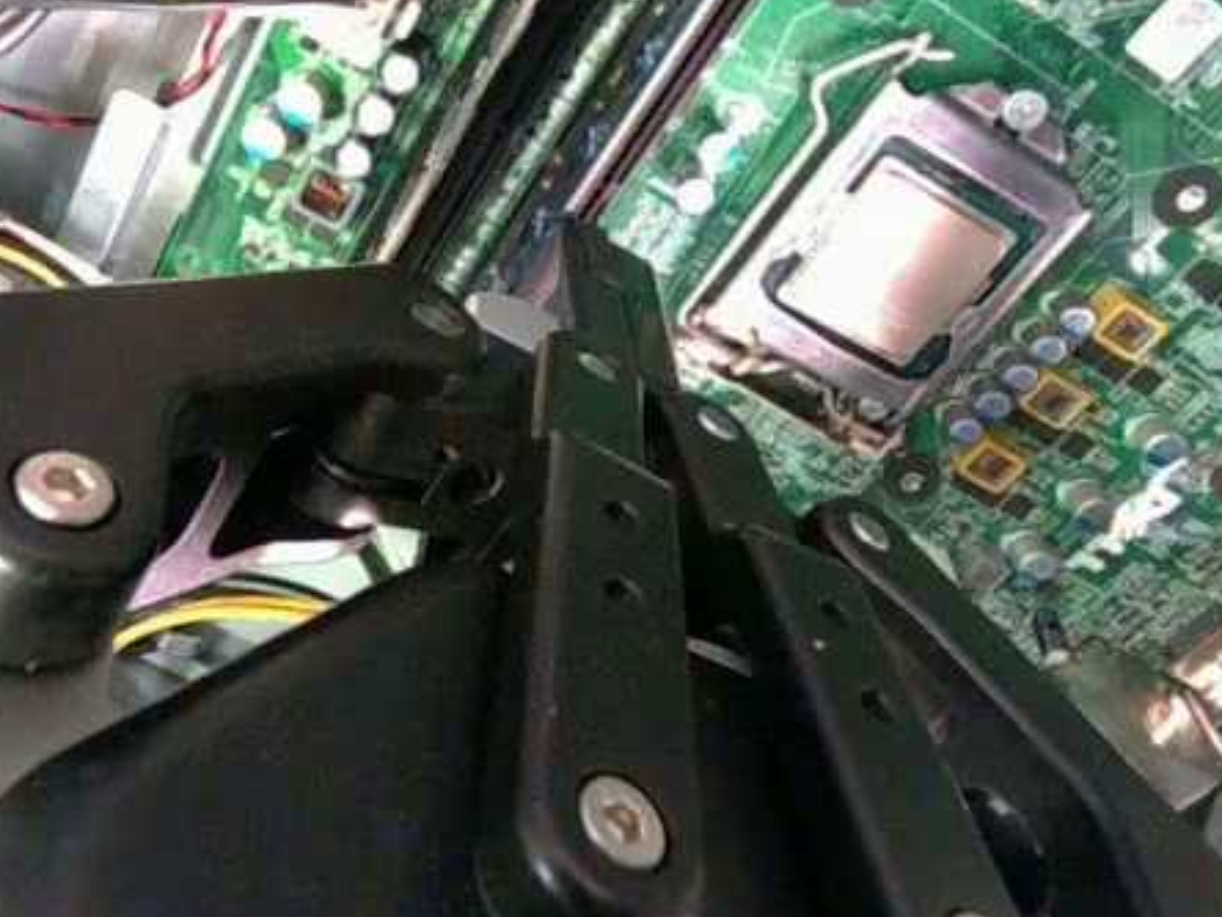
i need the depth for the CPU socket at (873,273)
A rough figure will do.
20cm

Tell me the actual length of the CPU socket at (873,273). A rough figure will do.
7cm

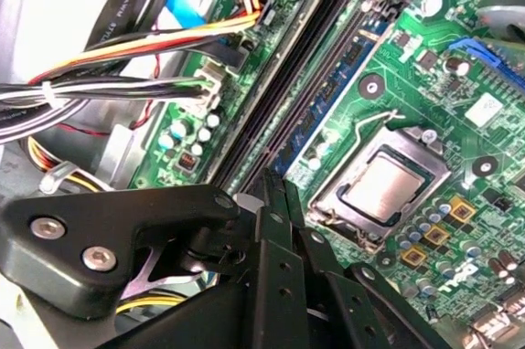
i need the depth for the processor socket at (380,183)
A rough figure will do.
19cm

